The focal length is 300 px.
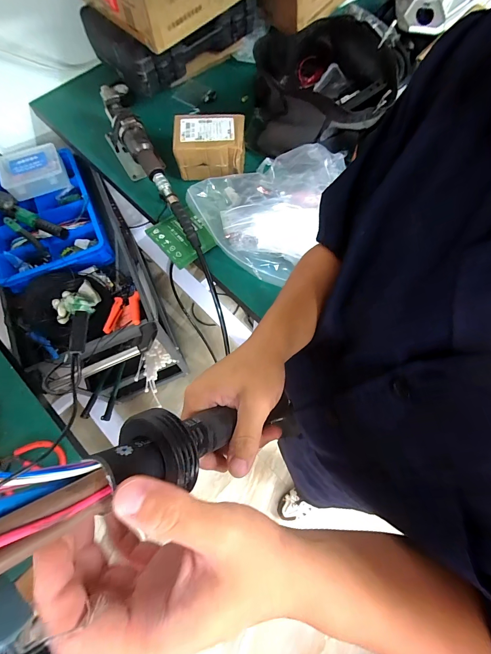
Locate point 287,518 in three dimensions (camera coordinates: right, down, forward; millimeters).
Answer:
(183, 825, 1280)

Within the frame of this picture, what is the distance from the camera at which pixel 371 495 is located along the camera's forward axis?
281 millimetres

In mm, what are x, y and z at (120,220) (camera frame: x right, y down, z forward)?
(-562, -476, 1374)

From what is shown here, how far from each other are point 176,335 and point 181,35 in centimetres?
112.6

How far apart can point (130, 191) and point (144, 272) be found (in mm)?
596

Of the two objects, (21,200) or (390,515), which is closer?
(390,515)

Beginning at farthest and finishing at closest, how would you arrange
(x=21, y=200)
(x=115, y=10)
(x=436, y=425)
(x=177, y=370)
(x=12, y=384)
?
1. (x=177, y=370)
2. (x=21, y=200)
3. (x=115, y=10)
4. (x=12, y=384)
5. (x=436, y=425)

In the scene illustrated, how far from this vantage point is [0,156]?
36.77 inches

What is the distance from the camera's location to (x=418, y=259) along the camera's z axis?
22.3 centimetres

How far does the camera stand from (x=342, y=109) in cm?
68.0

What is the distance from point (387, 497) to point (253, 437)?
138mm

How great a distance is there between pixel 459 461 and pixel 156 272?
5.588 ft

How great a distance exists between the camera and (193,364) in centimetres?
152.8

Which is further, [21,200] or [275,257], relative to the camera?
[21,200]

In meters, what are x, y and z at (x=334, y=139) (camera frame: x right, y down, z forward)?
(0.223, -0.467, 0.764)

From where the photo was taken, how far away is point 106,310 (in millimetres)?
846

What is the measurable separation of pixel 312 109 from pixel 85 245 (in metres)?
0.72

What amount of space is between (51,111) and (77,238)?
354 millimetres

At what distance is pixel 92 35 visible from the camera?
2.702 feet

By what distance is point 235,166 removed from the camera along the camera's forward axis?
784 mm

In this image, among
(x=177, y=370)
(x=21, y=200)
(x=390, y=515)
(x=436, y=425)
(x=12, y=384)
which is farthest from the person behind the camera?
(x=177, y=370)

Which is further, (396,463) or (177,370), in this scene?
(177,370)

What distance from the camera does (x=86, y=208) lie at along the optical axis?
3.019ft
